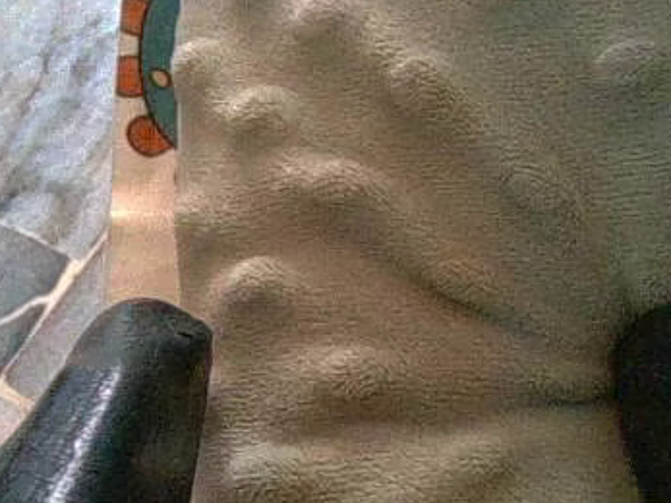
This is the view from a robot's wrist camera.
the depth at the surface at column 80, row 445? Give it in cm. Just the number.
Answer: 6.5
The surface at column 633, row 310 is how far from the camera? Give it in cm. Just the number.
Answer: 9.3
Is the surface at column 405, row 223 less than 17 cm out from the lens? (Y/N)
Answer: Y
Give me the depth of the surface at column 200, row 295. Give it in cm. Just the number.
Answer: 10.9
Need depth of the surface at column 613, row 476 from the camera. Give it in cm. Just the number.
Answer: 8.9
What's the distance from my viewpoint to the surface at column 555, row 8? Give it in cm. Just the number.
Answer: 9.6
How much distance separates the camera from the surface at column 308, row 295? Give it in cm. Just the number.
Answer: 10.0
